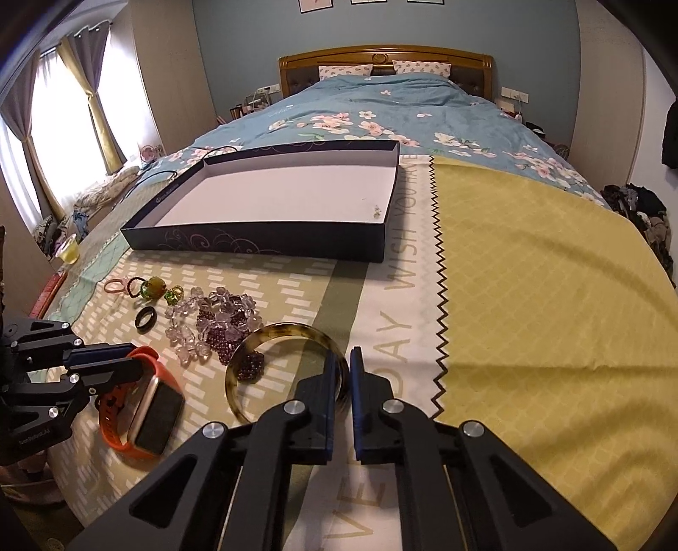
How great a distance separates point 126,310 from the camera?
0.18 meters

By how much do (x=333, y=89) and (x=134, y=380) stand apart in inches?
77.66

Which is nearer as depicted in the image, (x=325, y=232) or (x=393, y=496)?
(x=393, y=496)

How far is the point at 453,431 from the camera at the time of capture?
70mm

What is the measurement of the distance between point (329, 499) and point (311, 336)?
0.08 m

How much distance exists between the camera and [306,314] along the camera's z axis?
0.508 ft

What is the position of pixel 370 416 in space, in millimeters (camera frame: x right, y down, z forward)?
(10, 40, 79)

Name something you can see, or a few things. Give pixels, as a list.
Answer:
- bangle (271, 334)

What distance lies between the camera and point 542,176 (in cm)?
45.5

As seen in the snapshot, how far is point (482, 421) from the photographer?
0.10 metres

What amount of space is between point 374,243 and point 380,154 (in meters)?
0.18

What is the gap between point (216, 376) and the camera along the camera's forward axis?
5.20 inches

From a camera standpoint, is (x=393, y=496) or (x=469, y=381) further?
(x=469, y=381)

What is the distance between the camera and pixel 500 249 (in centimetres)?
17.4

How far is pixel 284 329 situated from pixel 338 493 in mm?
89

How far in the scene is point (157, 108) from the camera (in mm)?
1476

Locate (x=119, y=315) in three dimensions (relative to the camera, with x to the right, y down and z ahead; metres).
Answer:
(-0.200, 0.020, 0.172)
